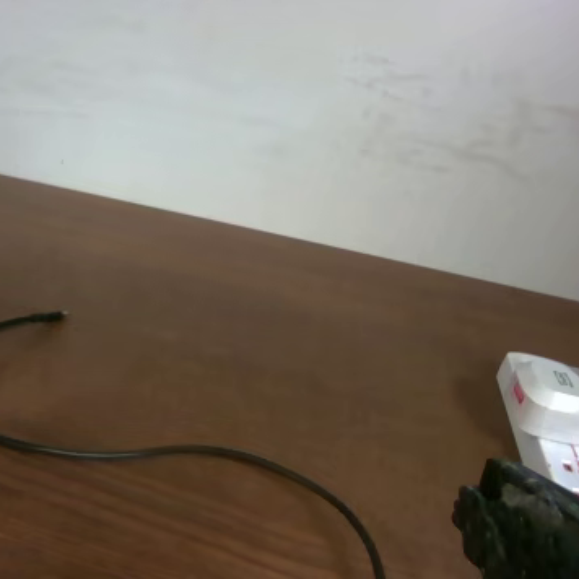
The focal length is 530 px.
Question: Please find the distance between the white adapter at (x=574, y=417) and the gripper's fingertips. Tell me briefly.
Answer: Something like 0.32 meters.

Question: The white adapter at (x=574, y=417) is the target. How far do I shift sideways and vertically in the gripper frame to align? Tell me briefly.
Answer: Shift 0.21 meters right and 0.14 meters down.

